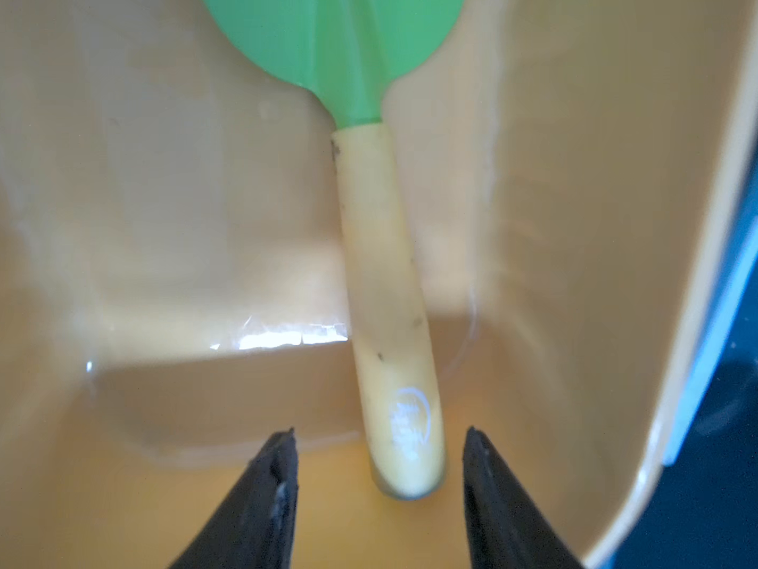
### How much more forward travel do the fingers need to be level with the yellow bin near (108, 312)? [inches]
1.1 inches

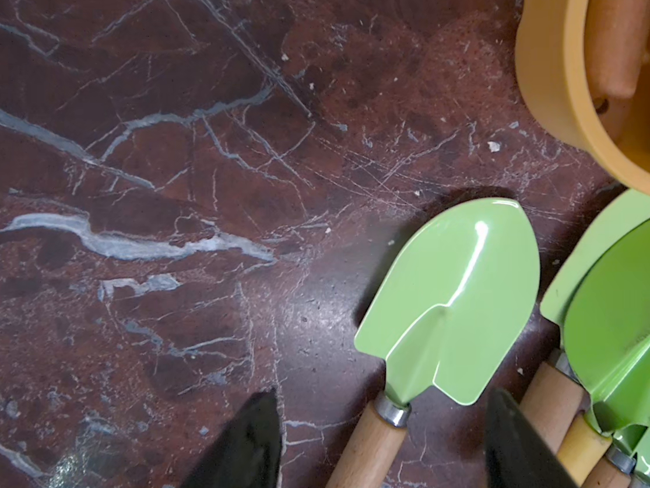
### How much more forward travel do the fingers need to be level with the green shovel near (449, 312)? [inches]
3.4 inches

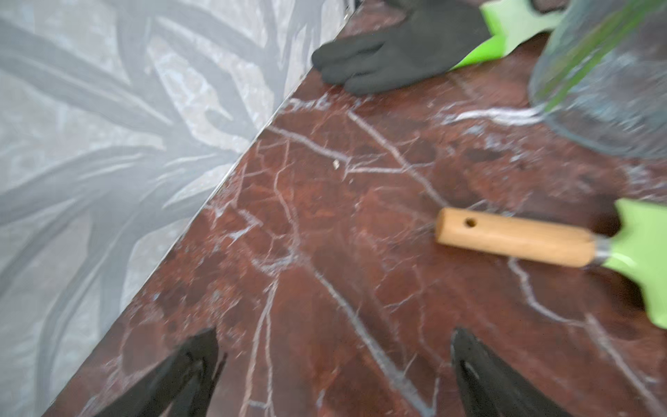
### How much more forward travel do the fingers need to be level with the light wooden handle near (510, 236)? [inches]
2.1 inches

